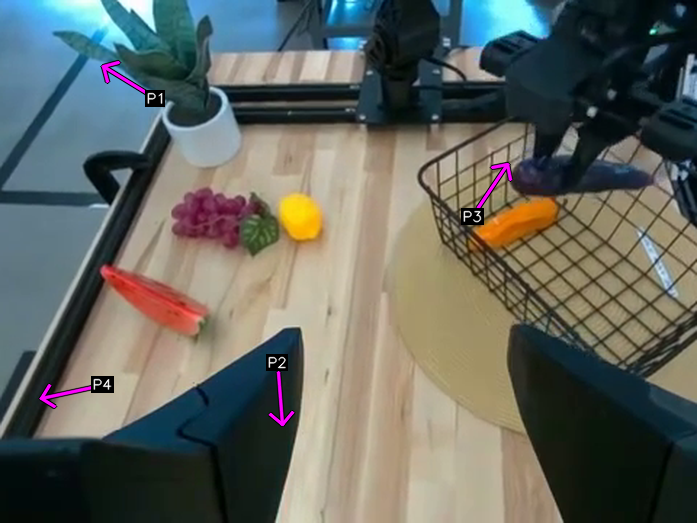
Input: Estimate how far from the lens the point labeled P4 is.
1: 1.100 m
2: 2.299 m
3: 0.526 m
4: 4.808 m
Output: 3
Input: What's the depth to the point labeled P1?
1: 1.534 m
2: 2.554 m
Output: 2
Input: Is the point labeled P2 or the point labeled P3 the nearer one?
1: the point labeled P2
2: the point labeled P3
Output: 1
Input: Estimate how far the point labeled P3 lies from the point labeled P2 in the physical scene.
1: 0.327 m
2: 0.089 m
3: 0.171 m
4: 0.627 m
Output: 4
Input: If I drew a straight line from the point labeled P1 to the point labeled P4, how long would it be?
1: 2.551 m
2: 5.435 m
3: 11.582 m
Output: 1
